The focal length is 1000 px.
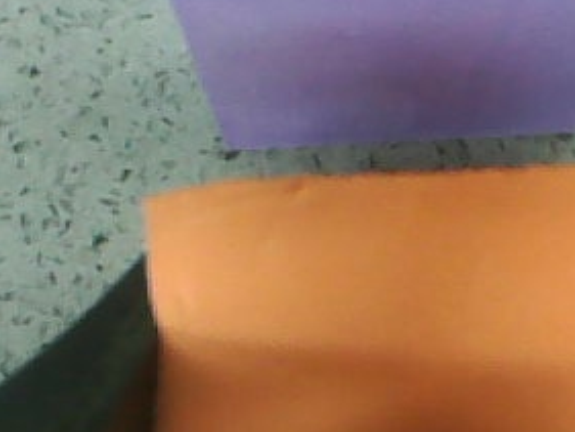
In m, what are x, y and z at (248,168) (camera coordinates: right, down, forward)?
(-0.007, -0.008, 0.172)

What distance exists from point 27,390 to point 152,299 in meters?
0.017

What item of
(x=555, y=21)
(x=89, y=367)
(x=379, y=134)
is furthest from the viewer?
(x=379, y=134)

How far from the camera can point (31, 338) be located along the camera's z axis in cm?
16.7

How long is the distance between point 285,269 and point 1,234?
0.283 feet

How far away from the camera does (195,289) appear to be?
99mm

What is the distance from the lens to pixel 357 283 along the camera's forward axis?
0.098m

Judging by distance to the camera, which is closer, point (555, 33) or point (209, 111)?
point (555, 33)

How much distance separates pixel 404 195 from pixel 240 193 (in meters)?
0.016

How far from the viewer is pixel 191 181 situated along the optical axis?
17.2 cm

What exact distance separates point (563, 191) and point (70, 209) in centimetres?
9.7

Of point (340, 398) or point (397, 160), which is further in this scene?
point (397, 160)

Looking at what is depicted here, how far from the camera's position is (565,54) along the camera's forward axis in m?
0.134

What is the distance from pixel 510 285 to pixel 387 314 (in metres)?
0.012

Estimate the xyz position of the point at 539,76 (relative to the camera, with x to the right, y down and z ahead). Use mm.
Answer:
(36, -20, 141)

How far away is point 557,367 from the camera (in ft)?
0.317

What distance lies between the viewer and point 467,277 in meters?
0.097

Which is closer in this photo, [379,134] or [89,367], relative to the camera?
[89,367]

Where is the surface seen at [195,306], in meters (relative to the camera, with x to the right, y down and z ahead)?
(-0.009, 0.008, 0.099)

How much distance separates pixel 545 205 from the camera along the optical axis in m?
0.097

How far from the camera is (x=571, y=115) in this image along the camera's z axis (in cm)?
15.9

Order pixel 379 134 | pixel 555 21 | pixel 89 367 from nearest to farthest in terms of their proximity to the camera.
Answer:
pixel 89 367, pixel 555 21, pixel 379 134

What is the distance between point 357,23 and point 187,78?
0.196 ft
